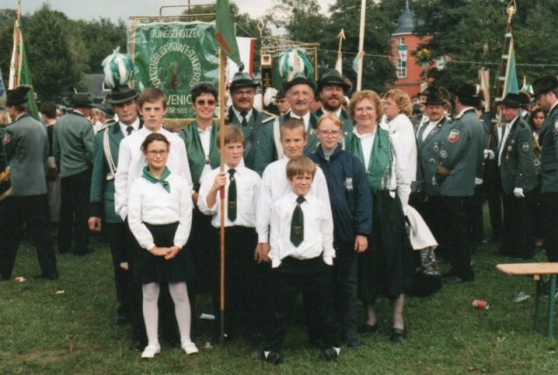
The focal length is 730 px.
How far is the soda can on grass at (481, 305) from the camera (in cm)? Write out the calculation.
Edges: (471, 303), (489, 305)
Physical size ≈ 17.9 cm
Size in the image = √((489 - 471)² + (305 - 303)²) = 18 px
Distance from the camera = focal length · physical size / size in the image = 730 · 17.9 / 18 = 725.9 cm
